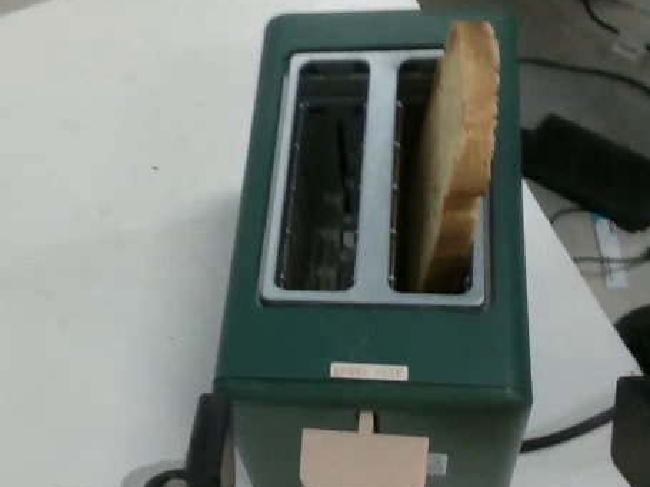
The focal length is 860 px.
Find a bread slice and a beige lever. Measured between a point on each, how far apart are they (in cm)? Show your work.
Bread slice: pixel (456, 147), depth ≈ 34.2 cm
Beige lever: pixel (363, 464), depth ≈ 33.7 cm
Difference across the image ≈ 13.0 cm
Depth difference = 34.2 - 33.7 = 0.5 cm
Total distance = sqrt(difference across the image^2 + depth difference^2) = sqrt(13.0^2 + 0.5^2) = 13.0 cm
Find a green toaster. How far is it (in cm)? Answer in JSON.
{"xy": [375, 414], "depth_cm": 34.7}
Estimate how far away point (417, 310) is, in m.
0.349
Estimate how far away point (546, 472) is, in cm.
47.2
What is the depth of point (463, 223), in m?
0.354
